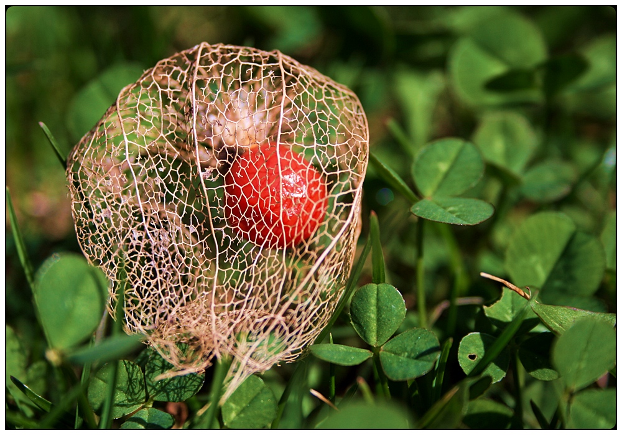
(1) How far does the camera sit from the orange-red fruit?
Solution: Roughly 8.6 centimetres
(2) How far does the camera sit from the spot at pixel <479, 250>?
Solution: Roughly 11.5 centimetres
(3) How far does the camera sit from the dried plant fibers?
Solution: Roughly 8.8 centimetres
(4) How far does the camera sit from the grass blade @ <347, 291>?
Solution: Roughly 8.7 centimetres
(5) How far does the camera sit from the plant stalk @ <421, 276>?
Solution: Roughly 10.1 centimetres
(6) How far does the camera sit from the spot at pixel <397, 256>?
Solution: Roughly 11.7 centimetres
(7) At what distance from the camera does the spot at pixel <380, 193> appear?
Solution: Roughly 11.5 centimetres
